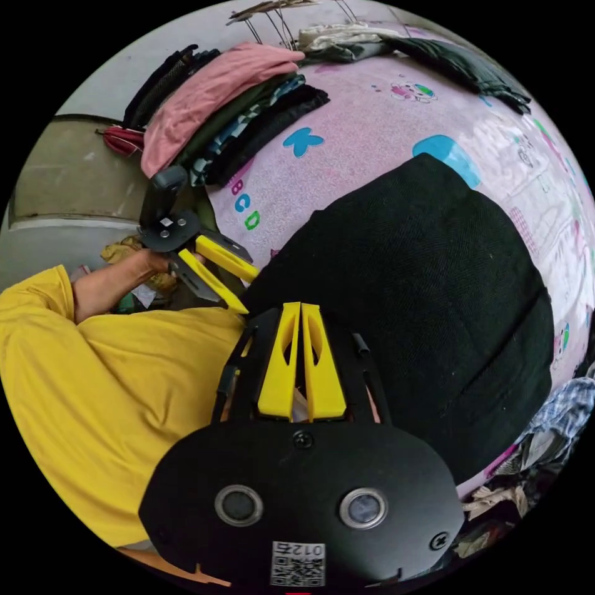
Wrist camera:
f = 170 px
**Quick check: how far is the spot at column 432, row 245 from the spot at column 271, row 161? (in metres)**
0.529 m.

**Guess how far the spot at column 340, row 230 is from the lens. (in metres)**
0.261 m.

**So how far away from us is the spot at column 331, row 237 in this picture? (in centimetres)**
26.2 cm.

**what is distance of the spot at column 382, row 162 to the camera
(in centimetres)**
34.2 cm.

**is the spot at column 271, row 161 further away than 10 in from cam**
Yes.

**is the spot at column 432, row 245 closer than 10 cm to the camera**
No.

